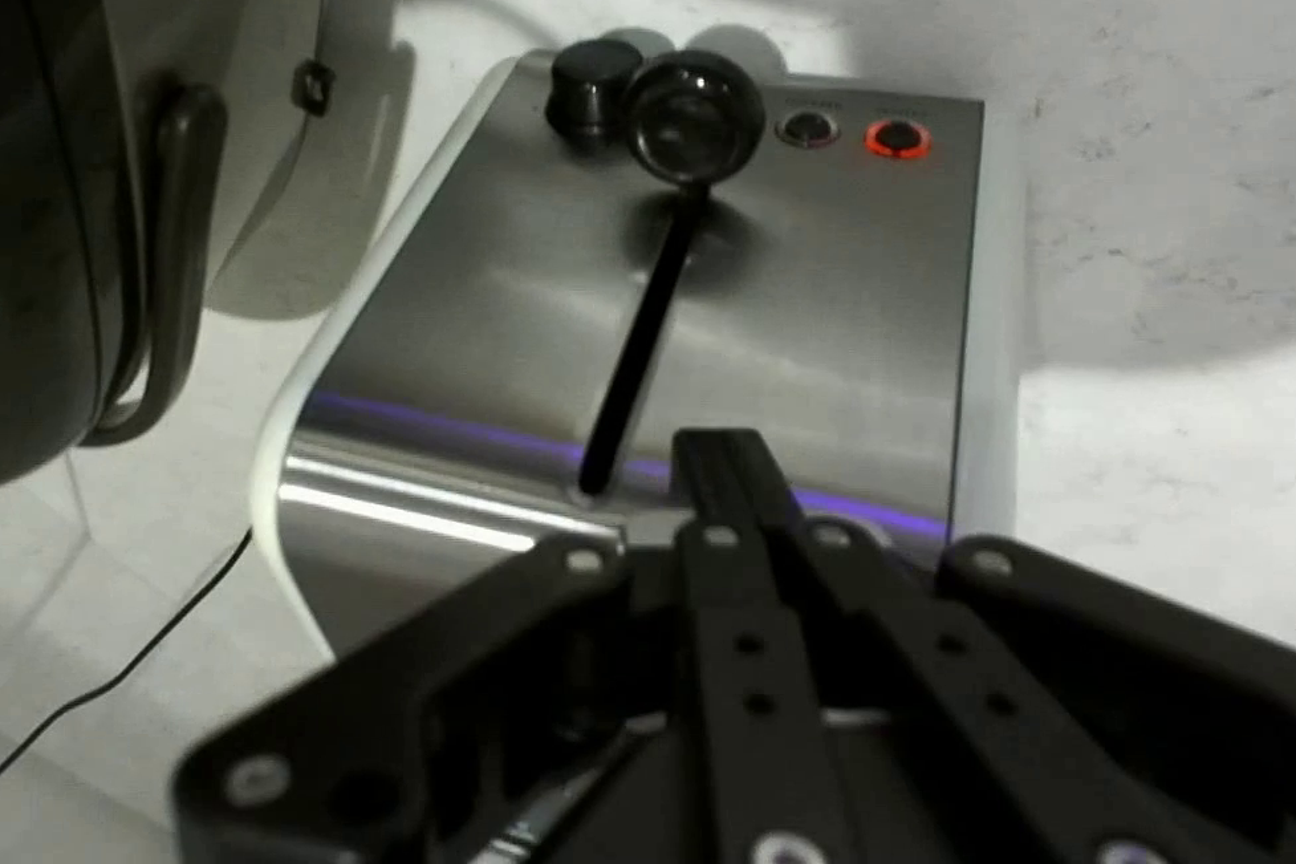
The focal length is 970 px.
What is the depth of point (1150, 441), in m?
0.36
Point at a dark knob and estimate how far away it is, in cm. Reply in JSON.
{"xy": [693, 98], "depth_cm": 21.4}
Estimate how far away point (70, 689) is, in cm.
76.8
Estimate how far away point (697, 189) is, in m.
0.24
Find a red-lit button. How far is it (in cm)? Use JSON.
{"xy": [898, 138], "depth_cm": 24.5}
